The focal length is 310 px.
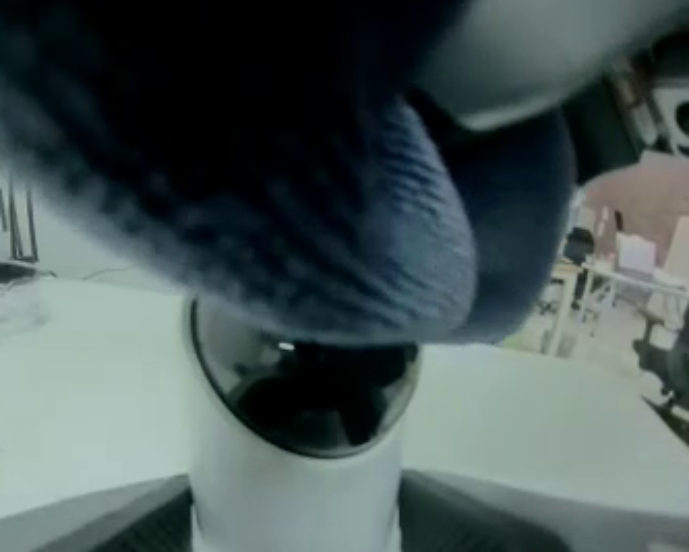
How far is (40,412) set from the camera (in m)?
0.130

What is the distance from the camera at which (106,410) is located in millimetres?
150

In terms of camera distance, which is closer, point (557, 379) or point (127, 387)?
point (127, 387)

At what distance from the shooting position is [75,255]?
71.5 cm

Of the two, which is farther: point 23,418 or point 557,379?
point 557,379

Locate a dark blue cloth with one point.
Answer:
(228, 110)

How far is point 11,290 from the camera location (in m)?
0.369

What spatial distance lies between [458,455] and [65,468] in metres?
0.218

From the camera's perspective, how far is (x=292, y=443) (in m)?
0.059

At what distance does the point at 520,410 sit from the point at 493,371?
0.199 ft

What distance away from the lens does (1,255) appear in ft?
1.276

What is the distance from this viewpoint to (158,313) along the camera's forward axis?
341mm

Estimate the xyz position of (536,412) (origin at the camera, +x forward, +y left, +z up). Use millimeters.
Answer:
(214, -152, -98)

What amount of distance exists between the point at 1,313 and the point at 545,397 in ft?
2.075

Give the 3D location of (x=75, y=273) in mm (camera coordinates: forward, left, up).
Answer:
(702, 769, 33)

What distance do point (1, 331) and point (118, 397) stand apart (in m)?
0.240

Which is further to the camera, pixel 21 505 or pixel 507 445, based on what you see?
pixel 507 445

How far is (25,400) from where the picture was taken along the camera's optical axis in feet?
0.448
